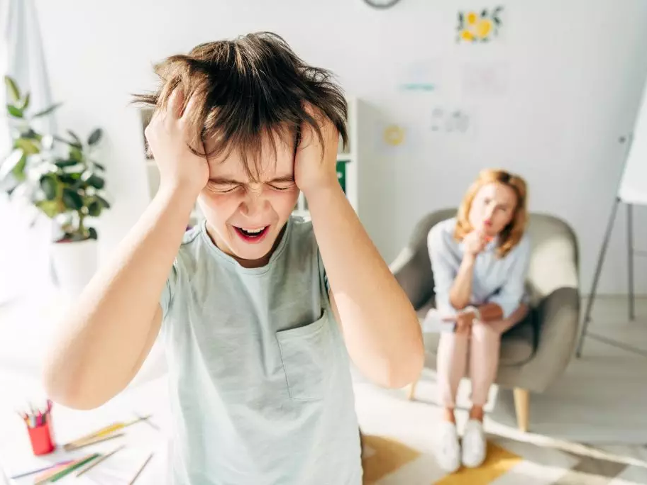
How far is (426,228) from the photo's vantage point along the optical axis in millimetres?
2248

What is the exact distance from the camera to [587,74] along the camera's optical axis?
8.90 feet

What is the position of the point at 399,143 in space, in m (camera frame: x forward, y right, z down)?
(2.84, 0.45, -0.59)

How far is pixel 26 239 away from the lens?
2.85 metres

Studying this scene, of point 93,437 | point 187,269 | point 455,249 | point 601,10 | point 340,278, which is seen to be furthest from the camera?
point 601,10

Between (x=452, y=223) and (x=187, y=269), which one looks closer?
(x=187, y=269)

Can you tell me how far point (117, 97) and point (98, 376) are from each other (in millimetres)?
2704

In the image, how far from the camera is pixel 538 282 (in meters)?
2.07

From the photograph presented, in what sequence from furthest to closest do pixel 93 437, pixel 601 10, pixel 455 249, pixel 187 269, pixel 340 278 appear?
pixel 601 10
pixel 455 249
pixel 93 437
pixel 187 269
pixel 340 278

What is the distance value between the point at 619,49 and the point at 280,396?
9.53 ft

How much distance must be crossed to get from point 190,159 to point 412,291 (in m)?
1.65

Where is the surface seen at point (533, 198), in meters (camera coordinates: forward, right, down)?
(2.91, 1.27, -0.27)

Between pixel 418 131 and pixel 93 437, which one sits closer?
pixel 93 437

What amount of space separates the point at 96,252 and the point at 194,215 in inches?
24.3

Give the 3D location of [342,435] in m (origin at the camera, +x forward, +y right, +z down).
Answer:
(0.76, 0.03, 0.31)

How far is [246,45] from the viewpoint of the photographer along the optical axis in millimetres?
568

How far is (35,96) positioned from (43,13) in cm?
47

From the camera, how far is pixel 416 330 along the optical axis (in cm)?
59

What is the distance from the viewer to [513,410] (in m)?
1.96

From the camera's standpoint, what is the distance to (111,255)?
53 cm

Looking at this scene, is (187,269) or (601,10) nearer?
(187,269)

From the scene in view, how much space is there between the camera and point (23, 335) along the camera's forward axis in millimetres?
2569

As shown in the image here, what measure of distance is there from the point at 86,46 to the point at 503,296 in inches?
104
